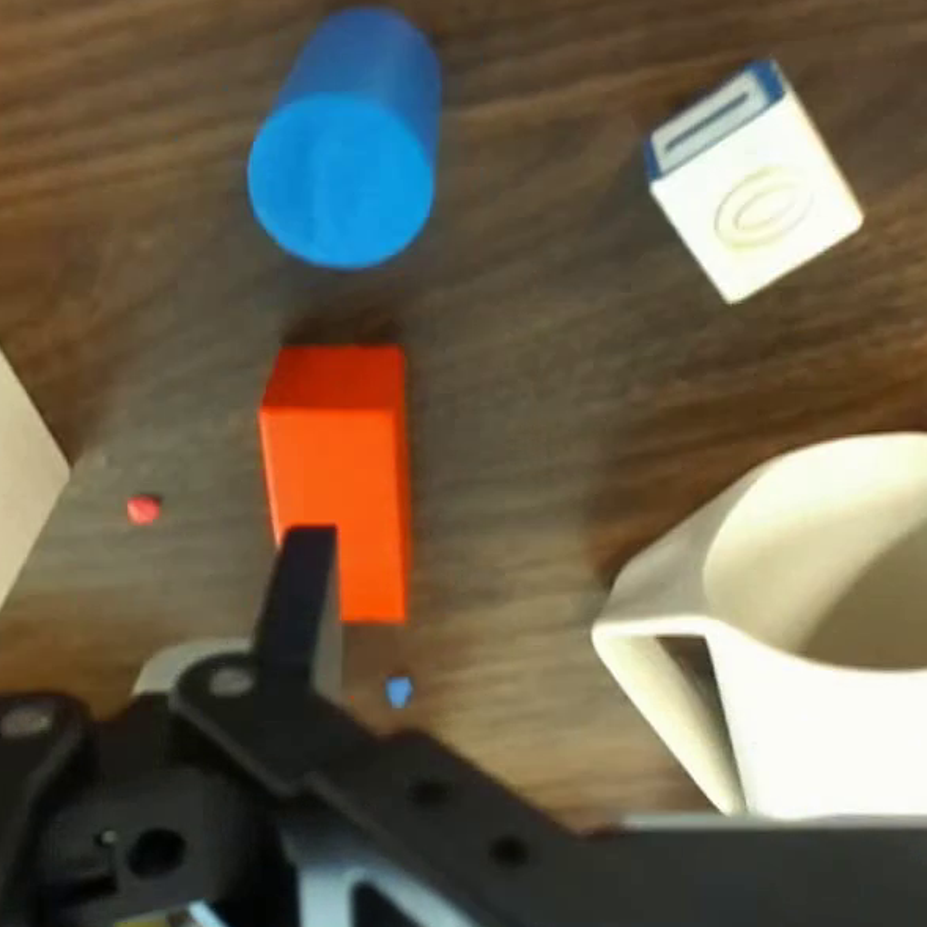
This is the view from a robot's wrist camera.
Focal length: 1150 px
> If I'm looking through this camera, how far away is the mug at pixel (852, 518)?
Approx. 264 mm
> If I'm looking through this camera, how far away is the small printed block at pixel (748, 183)?
Approx. 212 mm
> how wide would u say the small printed block at pixel (748, 183) is
Approx. 30 mm
